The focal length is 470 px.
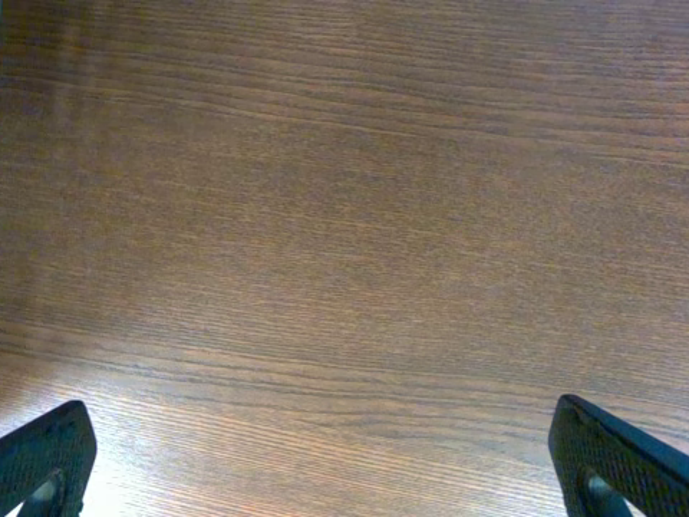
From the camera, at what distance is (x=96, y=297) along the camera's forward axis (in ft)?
0.92

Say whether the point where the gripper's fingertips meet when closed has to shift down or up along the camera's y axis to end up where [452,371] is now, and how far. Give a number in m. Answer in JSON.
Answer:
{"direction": "down", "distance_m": 0.029}

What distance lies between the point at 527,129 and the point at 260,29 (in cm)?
16.6

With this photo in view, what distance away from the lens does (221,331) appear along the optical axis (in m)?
0.27

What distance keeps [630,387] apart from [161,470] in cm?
27.1

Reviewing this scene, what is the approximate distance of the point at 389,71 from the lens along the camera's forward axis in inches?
10.59

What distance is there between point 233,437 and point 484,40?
0.27 m

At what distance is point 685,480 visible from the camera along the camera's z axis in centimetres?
6.4

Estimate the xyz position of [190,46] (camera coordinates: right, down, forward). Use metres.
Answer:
(-0.094, -0.129, 0.280)

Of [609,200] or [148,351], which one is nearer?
[609,200]

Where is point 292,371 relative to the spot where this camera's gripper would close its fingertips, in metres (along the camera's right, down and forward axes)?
(-0.026, 0.031, 0.174)

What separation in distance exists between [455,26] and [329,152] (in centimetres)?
10.1

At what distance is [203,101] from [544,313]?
232 mm

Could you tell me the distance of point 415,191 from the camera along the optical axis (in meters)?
0.27

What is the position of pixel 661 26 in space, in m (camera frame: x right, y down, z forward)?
(0.171, -0.125, 0.257)

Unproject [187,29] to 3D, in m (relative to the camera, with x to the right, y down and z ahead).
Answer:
(-0.096, -0.140, 0.280)

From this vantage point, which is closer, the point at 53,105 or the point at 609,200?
the point at 609,200

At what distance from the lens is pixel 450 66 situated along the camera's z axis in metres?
0.27

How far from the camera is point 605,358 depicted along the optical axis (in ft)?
0.84

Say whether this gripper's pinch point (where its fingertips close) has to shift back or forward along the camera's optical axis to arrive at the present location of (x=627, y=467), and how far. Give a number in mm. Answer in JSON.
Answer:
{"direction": "back", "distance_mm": 21}

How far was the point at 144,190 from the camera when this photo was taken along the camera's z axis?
0.28 m

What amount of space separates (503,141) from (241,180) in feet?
0.49

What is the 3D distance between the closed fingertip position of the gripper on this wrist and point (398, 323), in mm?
173

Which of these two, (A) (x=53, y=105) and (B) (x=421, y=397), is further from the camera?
(A) (x=53, y=105)

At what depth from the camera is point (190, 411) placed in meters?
0.27
